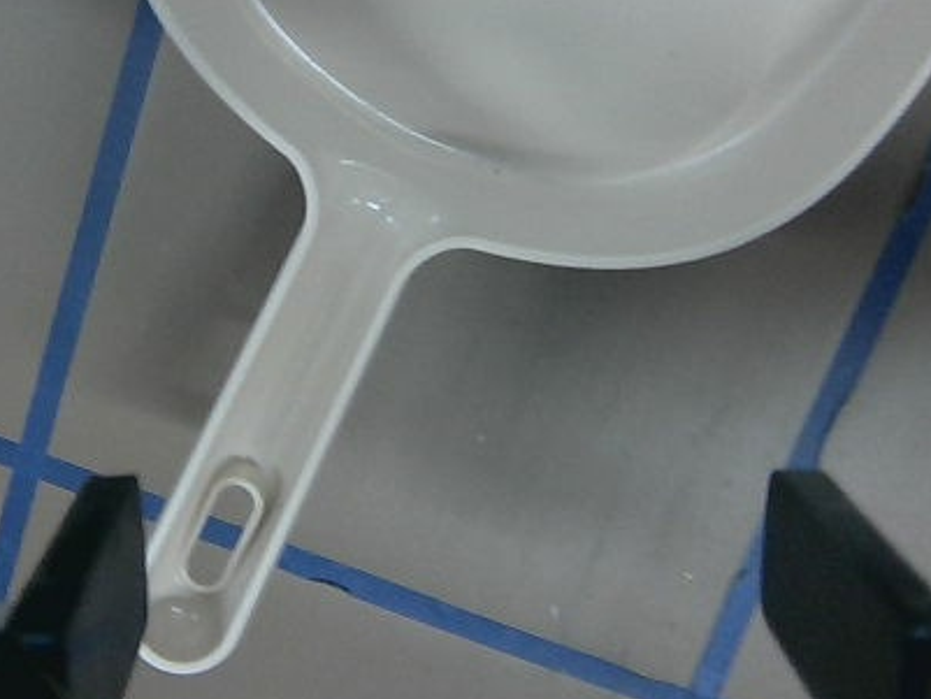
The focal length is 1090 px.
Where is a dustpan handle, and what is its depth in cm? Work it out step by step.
Location: (365, 238)
Endpoints: (149, 660), (388, 182)
Size in pixels = sqrt((388 - 149)^2 + (660 - 182)^2) = 534 px
Actual size: about 13.3 cm
Distance from the camera = focal length * actual size / size in pixels = 1090 * 13.3 / 534 = 27.1 cm
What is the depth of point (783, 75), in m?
0.315
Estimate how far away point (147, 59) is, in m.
0.337
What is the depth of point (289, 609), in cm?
36.7
